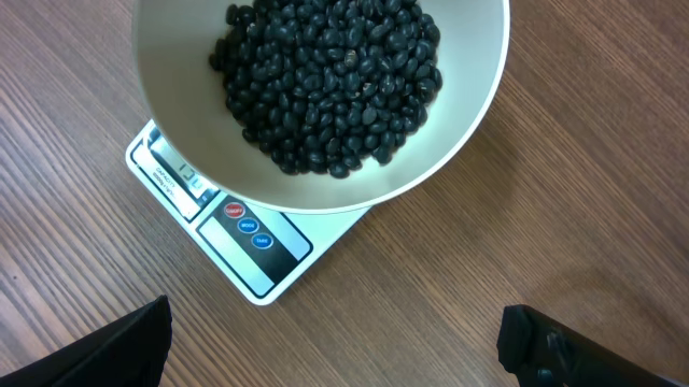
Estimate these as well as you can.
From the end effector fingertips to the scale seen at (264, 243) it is 148 mm.
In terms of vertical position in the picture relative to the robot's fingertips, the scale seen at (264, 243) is further up.
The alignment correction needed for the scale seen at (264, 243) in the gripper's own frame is 52 mm left and 57 mm down.
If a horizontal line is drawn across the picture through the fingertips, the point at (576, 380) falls below it.
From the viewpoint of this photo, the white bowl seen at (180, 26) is 181 mm away.
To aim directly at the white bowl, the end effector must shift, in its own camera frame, up.
